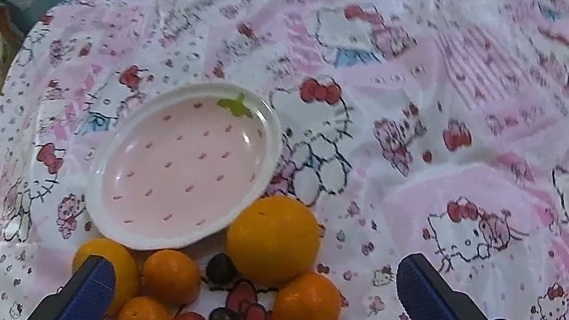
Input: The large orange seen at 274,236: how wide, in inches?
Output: 2.5 in
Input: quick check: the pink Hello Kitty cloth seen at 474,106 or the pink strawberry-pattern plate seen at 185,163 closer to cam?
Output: the pink Hello Kitty cloth
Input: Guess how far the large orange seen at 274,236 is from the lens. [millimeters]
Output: 214 mm
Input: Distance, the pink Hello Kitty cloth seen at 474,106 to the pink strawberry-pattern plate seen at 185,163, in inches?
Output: 11.4 in
